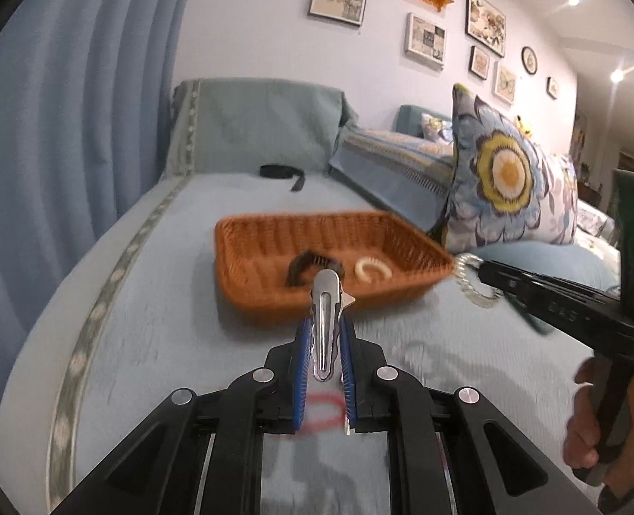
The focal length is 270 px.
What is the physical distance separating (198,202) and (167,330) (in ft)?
1.544

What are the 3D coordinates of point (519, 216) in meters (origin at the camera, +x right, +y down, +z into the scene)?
(0.455, -0.094, 0.467)

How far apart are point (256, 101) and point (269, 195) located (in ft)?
1.956

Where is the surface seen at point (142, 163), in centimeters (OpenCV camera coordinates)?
(-68.2, -36.5, 82.5)

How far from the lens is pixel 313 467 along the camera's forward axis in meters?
0.148

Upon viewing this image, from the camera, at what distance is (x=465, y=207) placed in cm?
49.2

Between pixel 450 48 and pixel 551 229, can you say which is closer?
pixel 551 229

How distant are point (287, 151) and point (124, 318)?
1025mm

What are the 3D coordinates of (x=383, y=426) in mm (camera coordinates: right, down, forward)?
(18, 46, 60)

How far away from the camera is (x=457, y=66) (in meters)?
1.260

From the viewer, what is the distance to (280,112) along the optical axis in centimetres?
105.8

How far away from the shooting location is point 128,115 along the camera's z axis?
575mm

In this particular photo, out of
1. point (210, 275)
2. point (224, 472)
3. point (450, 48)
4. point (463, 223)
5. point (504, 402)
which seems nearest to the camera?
point (224, 472)

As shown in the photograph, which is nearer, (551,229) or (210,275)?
(210,275)

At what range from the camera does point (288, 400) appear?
0.217 feet

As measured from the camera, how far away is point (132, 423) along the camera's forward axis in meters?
0.146

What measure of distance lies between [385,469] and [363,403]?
0.492ft

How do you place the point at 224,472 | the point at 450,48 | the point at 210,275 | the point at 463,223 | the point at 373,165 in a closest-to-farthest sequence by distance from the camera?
the point at 224,472, the point at 210,275, the point at 463,223, the point at 373,165, the point at 450,48

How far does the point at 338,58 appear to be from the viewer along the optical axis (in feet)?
3.688

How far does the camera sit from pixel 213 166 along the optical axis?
103.6 centimetres

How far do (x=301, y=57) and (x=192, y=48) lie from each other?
0.571 metres

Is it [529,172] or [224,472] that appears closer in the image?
[224,472]

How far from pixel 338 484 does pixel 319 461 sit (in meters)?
0.024
